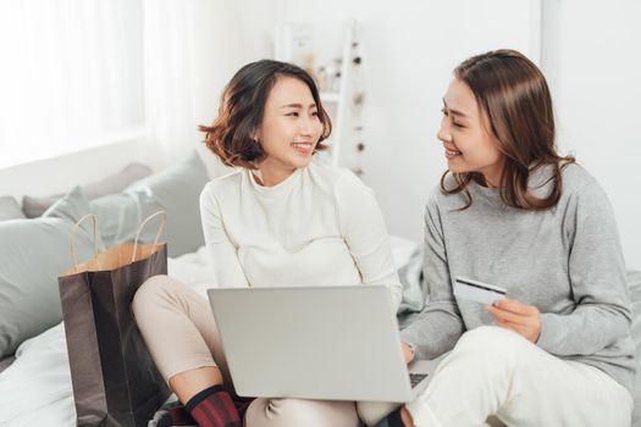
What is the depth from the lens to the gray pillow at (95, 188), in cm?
266.3
